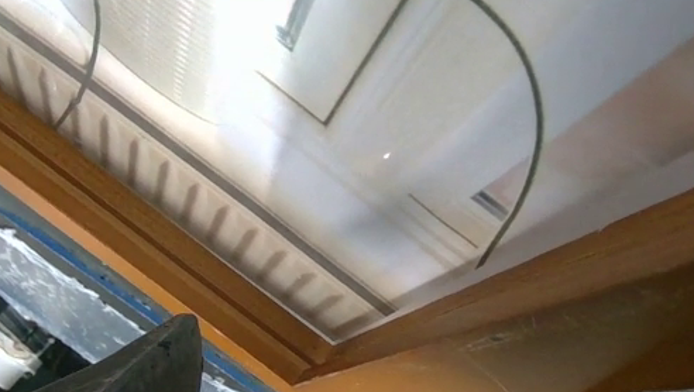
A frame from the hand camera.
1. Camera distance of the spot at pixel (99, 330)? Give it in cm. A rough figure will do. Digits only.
50
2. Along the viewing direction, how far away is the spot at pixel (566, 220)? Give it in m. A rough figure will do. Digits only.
0.10
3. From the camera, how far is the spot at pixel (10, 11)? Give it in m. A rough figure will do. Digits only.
0.15
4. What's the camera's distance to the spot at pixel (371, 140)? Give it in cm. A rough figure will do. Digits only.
11
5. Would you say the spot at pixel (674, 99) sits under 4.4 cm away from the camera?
nope
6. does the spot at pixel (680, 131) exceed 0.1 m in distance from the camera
nope
